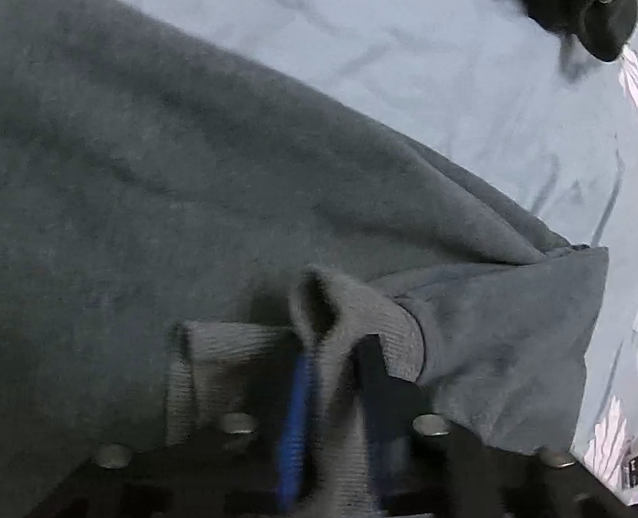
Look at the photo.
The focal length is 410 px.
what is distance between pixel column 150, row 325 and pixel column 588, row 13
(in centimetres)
33.3 cm.

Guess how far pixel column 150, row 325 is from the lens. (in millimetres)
111 mm.

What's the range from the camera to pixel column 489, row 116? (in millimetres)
210 mm.

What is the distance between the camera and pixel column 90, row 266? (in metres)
0.103 m.

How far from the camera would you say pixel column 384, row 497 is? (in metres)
0.063 m.

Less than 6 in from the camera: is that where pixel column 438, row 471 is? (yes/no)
Yes.

